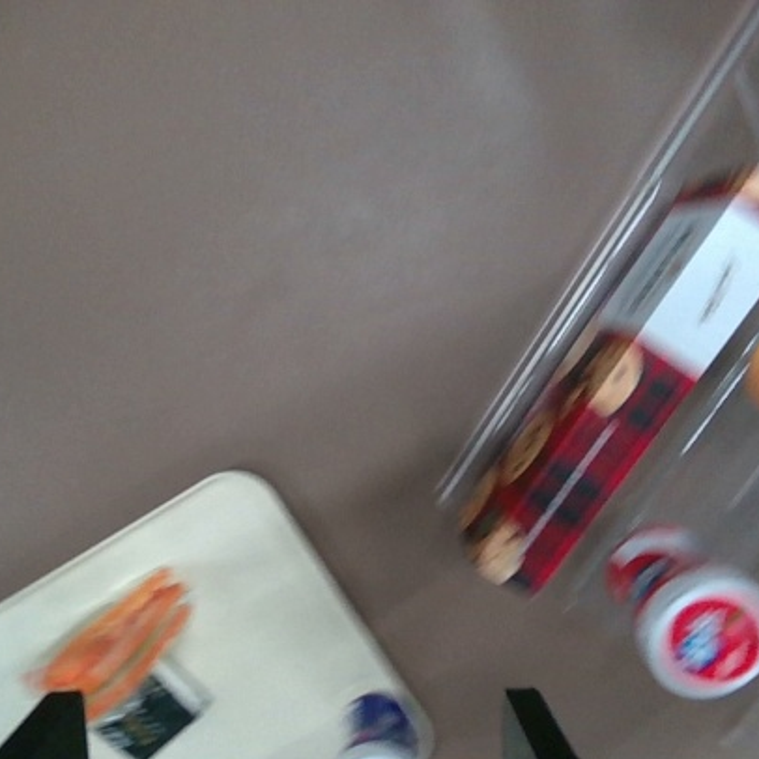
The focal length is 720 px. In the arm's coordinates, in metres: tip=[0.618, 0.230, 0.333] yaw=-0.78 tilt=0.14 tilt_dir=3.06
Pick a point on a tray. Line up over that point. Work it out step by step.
Tray: at (283, 617)
Where the gripper would land: (387, 419)
Offset right in the picture ~ -0.076 m
Offset up in the picture ~ -0.145 m
Picture right, in the arm's axes = (cos(yaw), sin(yaw)) = (cos(-0.78), sin(-0.78)) = (0.711, -0.703)
Picture up, in the arm's axes = (-sin(yaw), cos(yaw)) = (0.703, 0.711)
Move = offset right * picture right + offset up * picture up = -0.076 * (0.711, -0.703) + (-0.145) * (0.703, 0.711) = (-0.156, -0.050) m
New position = tip + move = (0.618, 0.230) + (-0.156, -0.050) = (0.462, 0.180) m
Distance to move = sqrt((-0.156)**2 + (-0.050)**2) = 0.164 m
Lined up before moving (within 0.02 m)? 0.164 >= 0.02, so no
